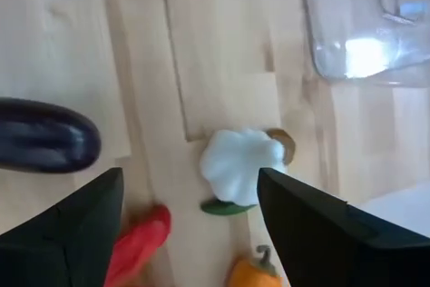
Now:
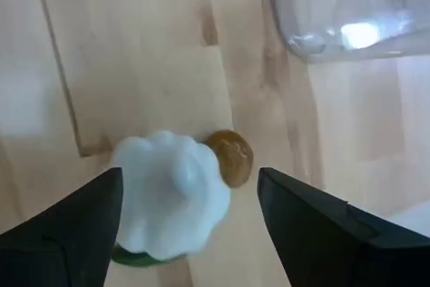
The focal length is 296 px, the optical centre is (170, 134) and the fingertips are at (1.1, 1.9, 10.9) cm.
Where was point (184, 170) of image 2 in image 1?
[274, 150]
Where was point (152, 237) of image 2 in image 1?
[243, 190]
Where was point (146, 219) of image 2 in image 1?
[240, 179]
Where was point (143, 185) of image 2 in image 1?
[240, 159]
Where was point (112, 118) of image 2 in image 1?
[208, 118]
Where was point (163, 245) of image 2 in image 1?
[248, 196]
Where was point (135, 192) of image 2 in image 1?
[233, 163]
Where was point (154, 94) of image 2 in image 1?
[233, 104]
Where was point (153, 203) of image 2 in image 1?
[246, 170]
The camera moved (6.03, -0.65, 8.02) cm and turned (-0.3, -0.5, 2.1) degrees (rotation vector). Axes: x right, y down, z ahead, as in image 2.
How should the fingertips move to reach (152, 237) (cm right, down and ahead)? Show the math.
Same point in image 1: (243, 190)
Lens distortion: small
Without the rotation = (243, 190) rotated by (0.3, 0.5, -2.1) degrees = (248, 186)
Disparity in x = 248 − 152 = 96 px
Pixels from centre = 248 − 170 = 78 px
Depth = (focal length × move right − pixels from centre × move ahead) / disparity = (296 × 6.03 − 78 × 8.02) / 96 = (1784.88 − 625.56) / 96 = 1159.32 / 96 = 12.1 cm
Right of the camera = (x − centre x) × depth / focal length = (152 − 170) × 12.1 / 296 = -0.7 cm
Down from the camera = (y − centre y) × depth / focal length = (237 − 134) × 12.1 / 296 = 4.2 cm
Offset = (right, down, depth) − fingertips = (-0.7, 4.2, 12.1) − (1.1, 1.9, 10.9) = (-1.8, 2.3, 1.2) cm
Is that point where the fingertips would close? no
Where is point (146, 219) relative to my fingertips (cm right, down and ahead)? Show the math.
Same point in image 1: (240, 179)
Lens distortion: small
Without the rotation = (240, 179) rotated by (0.3, 0.5, -2.1) degrees = (244, 175)
Disparity in x = 244 − 146 = 98 px
Pixels from centre = 244 − 170 = 74 px
Depth = (focal length × move right − pixels from centre × move ahead) / disparity = (296 × 6.03 − 74 × 8.02) / 98 = (1784.88 − 593.48) / 98 = 1191.4 / 98 = 12.2 cm
Right of the camera = (x − centre x) × depth / focal length = (146 − 170) × 12.2 / 296 = -1.0 cm
Down from the camera = (y − centre y) × depth / focal length = (219 − 134) × 12.2 / 296 = 3.5 cm
Offset = (right, down, depth) − fingertips = (-1.0, 3.5, 12.2) − (1.1, 1.9, 10.9) = (-2.1, 1.6, 1.3) cm
Is that point where the fingertips would close? no
